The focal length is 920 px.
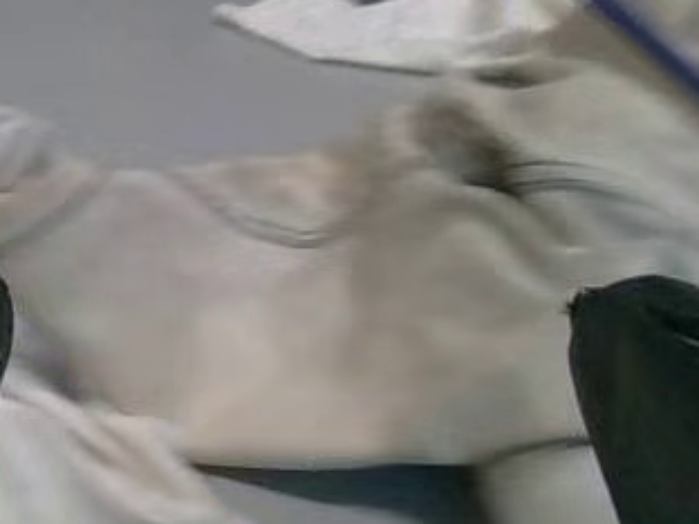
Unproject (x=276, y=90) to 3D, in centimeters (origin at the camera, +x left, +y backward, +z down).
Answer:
(4.1, -50.4, -9.4)

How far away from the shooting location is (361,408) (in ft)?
0.835

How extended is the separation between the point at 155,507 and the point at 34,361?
0.056 metres

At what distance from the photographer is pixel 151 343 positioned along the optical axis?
0.899 feet

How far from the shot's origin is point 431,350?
0.254 metres

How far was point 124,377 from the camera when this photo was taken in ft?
0.852

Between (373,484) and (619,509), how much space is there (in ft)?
0.559

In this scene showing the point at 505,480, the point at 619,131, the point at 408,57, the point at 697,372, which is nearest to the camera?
the point at 697,372

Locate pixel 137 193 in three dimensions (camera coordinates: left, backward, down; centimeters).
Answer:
(7.2, -30.3, -2.3)

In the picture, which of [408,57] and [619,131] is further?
[408,57]

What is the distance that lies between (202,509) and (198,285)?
0.282 ft

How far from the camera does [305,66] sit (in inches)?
21.17

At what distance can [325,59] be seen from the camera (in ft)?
1.797

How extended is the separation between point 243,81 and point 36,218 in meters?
0.273

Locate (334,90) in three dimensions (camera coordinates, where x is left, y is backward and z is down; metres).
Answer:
(0.009, -0.511, -0.095)

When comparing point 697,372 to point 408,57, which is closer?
point 697,372

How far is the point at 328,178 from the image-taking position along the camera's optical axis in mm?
365

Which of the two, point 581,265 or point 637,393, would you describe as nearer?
point 637,393

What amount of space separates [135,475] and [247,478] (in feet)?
0.119

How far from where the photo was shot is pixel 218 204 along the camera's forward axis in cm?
34.3

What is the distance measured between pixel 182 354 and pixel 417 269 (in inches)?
3.00

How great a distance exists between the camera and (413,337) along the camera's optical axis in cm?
26.3

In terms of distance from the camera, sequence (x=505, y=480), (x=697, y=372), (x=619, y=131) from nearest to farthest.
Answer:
(x=697, y=372), (x=505, y=480), (x=619, y=131)
